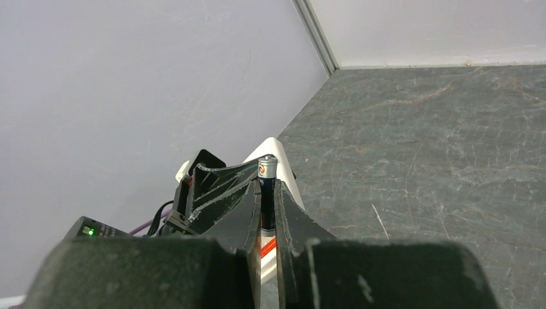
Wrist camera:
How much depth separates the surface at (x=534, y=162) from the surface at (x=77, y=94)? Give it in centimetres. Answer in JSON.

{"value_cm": 13.7}

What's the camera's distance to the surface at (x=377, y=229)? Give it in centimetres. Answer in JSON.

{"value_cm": 43.7}

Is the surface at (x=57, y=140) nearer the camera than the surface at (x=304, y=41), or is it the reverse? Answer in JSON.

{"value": "surface at (x=57, y=140)"}

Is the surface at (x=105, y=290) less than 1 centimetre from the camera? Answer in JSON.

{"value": false}

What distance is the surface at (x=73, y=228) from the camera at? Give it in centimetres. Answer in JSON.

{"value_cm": 24.5}

